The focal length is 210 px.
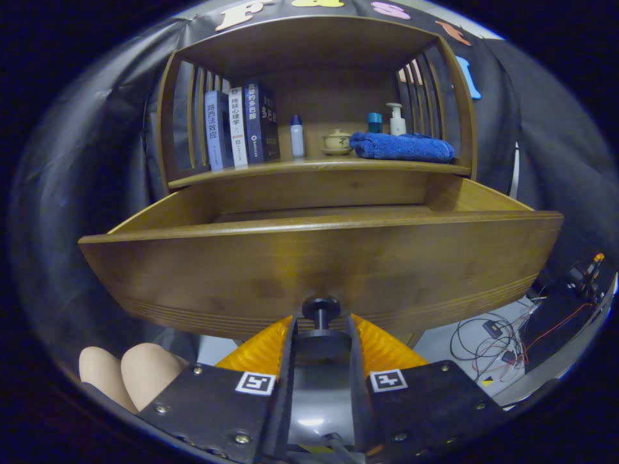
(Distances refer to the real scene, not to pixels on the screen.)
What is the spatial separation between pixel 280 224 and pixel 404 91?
0.655m

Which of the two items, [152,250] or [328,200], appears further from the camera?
[328,200]

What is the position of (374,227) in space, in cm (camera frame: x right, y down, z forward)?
(3.7, -0.3, 11.8)

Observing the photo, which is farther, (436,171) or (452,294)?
(436,171)

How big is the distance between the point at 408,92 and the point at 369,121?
0.535ft

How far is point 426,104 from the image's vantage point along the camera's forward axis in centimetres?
34.3

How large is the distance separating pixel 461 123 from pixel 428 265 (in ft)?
1.087

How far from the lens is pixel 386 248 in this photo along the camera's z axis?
12.4cm

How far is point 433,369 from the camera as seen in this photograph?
0.056 m

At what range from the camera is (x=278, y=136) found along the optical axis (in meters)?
0.589

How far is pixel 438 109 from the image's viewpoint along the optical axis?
0.306m

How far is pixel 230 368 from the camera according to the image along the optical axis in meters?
0.072

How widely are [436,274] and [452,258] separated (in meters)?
0.019

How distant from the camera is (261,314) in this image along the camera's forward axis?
15.8 centimetres

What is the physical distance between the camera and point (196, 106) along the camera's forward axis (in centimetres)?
37.2

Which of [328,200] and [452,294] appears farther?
[328,200]

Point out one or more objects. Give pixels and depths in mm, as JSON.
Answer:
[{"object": "folded blue towel", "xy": [402, 147], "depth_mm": 303}, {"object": "pump bottle", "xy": [397, 119], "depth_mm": 459}, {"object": "small white bottle", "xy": [296, 136], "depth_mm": 498}, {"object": "lidded cup", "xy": [336, 142], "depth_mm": 484}, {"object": "cabinet", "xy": [318, 180], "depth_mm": 425}]

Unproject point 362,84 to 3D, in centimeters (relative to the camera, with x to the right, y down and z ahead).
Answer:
(15.2, -53.4, 48.3)
